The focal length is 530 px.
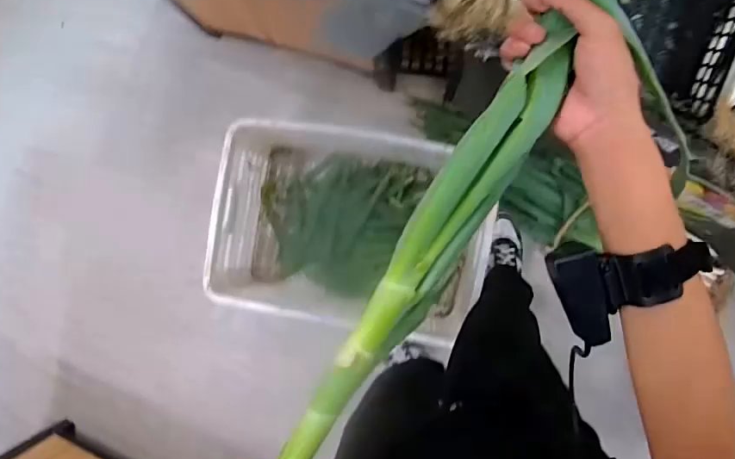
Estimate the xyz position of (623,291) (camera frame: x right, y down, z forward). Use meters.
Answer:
(0.172, 0.034, 0.328)

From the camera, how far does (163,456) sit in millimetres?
1411

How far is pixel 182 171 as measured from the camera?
1.55 meters

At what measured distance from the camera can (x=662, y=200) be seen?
31.1cm

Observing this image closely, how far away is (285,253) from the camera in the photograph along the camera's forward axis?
1.53 metres

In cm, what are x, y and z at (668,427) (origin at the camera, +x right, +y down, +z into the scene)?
(21.0, 12.5, 30.5)

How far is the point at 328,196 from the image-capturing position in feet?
5.00

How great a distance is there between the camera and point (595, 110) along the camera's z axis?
314 mm

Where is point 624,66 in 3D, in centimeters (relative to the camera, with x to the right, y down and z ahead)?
(16.0, -11.1, 30.0)

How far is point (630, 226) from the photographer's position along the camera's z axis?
0.32m

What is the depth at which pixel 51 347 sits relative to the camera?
1.58 metres

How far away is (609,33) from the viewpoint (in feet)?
0.97
